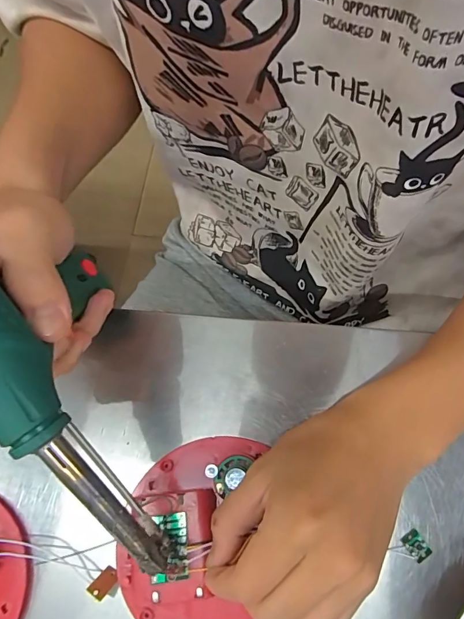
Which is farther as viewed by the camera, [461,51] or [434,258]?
[434,258]

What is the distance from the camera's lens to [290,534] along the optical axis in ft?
0.529

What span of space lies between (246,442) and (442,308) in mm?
241

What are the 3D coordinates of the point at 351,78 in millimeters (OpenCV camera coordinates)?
(63, -114, 217)

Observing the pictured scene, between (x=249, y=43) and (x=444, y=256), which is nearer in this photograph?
(x=249, y=43)

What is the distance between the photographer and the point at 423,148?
20.6cm

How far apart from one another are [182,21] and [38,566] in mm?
322

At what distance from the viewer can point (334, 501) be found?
0.170 meters

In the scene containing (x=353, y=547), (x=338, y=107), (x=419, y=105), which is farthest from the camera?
(x=338, y=107)

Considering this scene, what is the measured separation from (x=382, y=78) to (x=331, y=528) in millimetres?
211

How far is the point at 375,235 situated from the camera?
0.267m

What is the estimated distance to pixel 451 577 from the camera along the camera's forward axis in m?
0.209

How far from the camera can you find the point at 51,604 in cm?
23.9

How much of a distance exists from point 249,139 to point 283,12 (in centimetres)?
8.9

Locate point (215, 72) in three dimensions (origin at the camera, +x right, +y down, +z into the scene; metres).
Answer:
(-0.006, -0.133, 0.259)

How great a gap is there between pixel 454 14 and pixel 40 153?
0.236 meters

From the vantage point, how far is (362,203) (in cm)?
25.7

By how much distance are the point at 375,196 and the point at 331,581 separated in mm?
209

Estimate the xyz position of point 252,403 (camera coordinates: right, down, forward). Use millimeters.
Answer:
(33, 139, 568)

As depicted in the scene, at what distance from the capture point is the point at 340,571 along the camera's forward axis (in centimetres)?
15.9

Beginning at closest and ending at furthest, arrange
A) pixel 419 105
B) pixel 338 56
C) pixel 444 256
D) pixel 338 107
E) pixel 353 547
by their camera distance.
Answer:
1. pixel 353 547
2. pixel 419 105
3. pixel 338 56
4. pixel 338 107
5. pixel 444 256

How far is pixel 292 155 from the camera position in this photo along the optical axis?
11.24 inches

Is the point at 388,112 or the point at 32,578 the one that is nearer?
the point at 388,112
